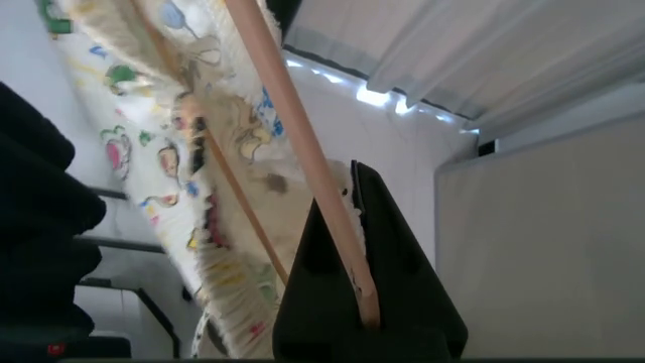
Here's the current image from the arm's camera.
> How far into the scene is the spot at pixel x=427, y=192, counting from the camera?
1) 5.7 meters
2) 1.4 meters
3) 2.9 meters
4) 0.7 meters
2
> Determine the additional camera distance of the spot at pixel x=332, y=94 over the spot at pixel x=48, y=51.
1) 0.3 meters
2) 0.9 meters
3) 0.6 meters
1
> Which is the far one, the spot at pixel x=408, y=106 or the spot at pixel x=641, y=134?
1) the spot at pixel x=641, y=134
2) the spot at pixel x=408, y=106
2
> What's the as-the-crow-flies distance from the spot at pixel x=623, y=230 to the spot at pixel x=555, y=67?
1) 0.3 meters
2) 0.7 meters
2
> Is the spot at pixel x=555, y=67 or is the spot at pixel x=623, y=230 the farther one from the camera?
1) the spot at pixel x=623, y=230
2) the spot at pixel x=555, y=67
2
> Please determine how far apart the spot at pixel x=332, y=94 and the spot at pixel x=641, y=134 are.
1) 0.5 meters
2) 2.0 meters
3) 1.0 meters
3
